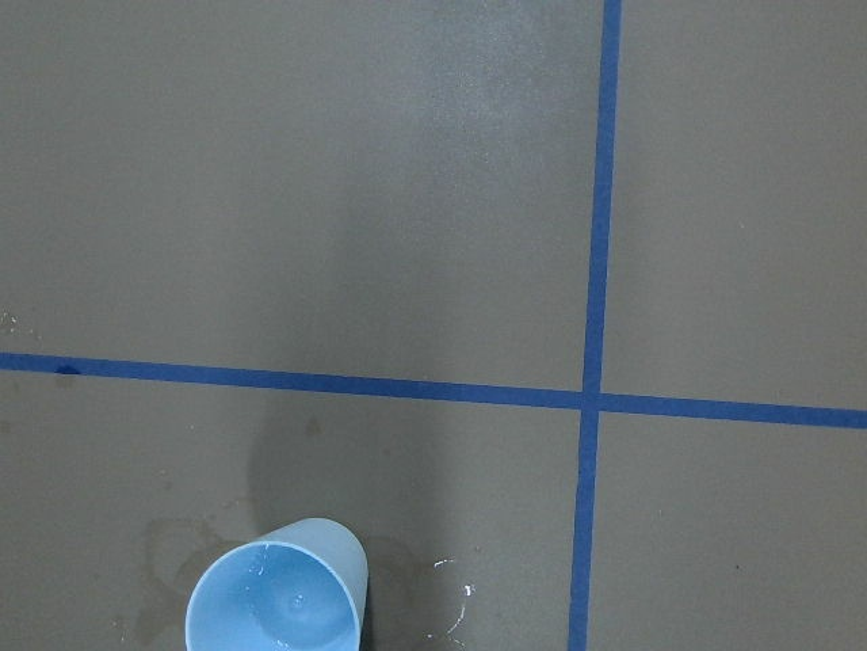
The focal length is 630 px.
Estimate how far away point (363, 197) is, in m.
0.360
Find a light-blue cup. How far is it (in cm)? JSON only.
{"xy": [287, 590], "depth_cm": 34.3}
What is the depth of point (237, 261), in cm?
36.3
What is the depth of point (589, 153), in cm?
35.2
